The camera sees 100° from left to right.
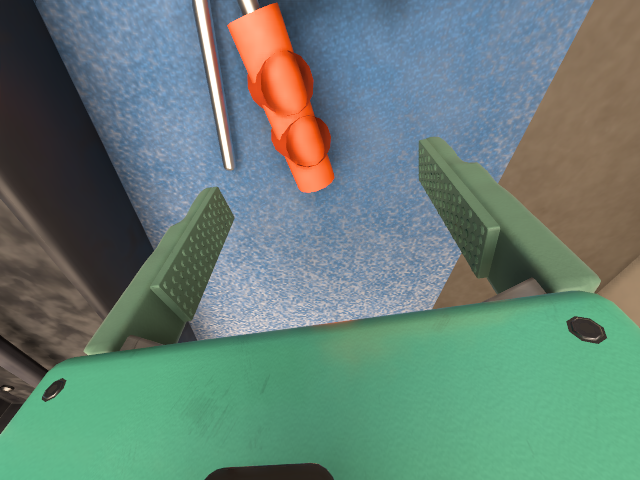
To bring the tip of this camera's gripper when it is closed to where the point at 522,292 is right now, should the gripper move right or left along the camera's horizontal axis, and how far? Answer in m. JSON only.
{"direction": "right", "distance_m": 0.048}

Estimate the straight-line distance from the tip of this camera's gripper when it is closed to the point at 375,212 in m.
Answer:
0.149

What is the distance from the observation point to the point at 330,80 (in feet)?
0.664

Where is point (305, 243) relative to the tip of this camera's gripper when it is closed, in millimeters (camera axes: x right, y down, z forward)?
(-15, 34, 164)

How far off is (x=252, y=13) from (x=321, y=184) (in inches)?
4.55

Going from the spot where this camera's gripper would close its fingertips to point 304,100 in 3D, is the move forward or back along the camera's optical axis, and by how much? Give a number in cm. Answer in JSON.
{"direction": "forward", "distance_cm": 4.5}

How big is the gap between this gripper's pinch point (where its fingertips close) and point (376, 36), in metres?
0.125

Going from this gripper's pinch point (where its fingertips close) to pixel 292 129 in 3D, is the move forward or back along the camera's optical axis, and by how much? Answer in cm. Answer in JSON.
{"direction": "forward", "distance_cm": 4.9}

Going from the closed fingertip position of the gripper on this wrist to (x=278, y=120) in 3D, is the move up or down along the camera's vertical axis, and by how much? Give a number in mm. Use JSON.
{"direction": "up", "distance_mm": 54}

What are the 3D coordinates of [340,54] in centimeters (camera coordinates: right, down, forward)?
(1.5, -13.3, 19.2)

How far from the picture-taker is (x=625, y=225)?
3.932 ft

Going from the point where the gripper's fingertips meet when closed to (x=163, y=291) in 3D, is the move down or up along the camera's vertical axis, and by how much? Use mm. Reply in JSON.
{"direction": "down", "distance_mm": 48}

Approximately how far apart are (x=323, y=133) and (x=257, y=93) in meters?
0.057

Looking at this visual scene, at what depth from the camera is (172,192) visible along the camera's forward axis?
264mm

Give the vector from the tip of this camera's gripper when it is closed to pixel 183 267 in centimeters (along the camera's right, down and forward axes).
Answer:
(-5.2, 4.1, -3.7)

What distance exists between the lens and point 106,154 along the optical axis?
0.234m

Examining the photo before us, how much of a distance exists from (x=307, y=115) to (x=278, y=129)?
0.92 inches

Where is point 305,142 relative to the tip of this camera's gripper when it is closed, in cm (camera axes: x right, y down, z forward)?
(-0.9, -4.2, 5.7)

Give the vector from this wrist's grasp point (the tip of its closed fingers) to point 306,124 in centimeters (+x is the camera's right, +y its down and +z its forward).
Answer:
(-0.8, -5.3, 5.1)

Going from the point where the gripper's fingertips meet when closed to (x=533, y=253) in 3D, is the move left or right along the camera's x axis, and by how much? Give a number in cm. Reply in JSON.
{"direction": "right", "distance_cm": 5.3}
